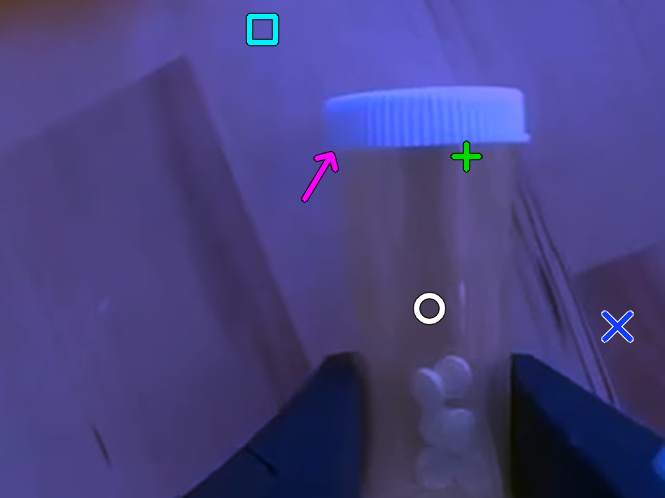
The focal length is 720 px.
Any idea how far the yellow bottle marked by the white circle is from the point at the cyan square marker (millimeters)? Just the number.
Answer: 48
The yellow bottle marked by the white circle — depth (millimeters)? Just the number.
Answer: 93
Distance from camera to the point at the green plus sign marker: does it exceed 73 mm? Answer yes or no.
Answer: yes
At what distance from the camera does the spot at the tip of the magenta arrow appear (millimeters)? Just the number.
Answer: 105
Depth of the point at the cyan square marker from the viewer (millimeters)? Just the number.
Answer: 106
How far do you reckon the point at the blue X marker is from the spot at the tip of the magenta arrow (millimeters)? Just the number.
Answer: 47
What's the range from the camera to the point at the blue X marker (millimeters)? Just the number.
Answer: 97
